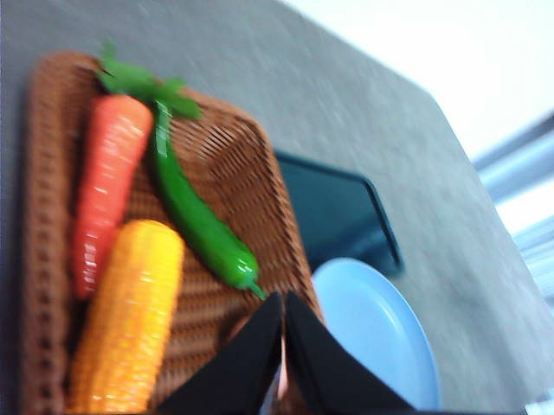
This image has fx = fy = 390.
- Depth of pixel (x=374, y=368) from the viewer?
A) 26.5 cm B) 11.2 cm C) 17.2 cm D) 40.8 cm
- D
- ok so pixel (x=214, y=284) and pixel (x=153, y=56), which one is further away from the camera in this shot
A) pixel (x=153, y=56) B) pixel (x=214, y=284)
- A
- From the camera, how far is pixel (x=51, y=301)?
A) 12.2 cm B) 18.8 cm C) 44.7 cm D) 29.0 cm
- B
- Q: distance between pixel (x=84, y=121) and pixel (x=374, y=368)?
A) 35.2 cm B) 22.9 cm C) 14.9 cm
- A
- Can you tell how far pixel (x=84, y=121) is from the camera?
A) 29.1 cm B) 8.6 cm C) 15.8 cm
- A
